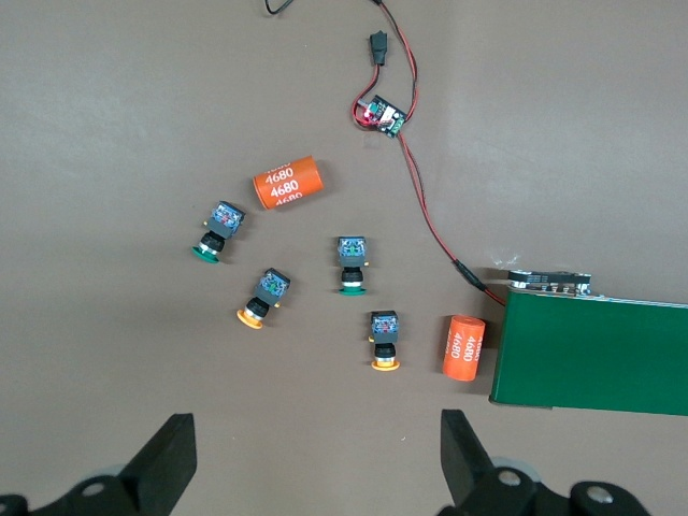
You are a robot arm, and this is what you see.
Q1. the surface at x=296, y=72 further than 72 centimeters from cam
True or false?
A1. false

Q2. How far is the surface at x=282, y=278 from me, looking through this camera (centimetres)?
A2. The camera is 55.1 centimeters from the surface at x=282, y=278.

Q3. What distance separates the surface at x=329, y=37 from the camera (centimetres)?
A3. Maybe 52.4 centimeters.

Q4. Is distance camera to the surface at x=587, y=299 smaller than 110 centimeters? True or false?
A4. true

